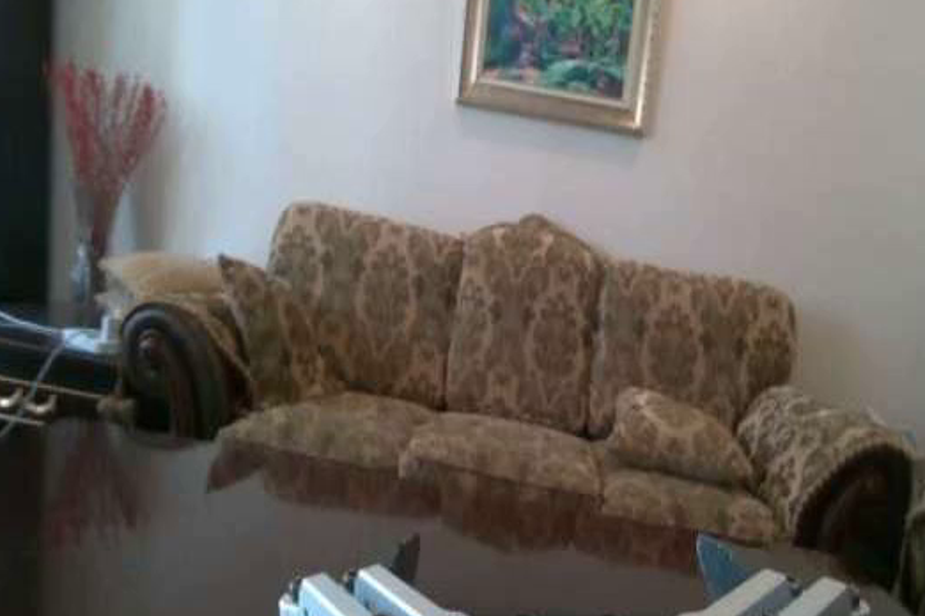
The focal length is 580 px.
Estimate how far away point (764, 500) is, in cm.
173.4
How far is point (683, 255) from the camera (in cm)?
247.5
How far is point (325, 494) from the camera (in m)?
1.089
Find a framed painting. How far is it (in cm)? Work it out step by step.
Location: (560, 20)
Opposite edges: (466, 15), (658, 32)
Size in pixels = sqrt((658 - 466)^2 + (32 - 15)^2) = 193 px
Real size: about 81.1 cm
Distance = focal length * real size / size in pixels = 580 * 81.1 / 193 = 243.7 cm
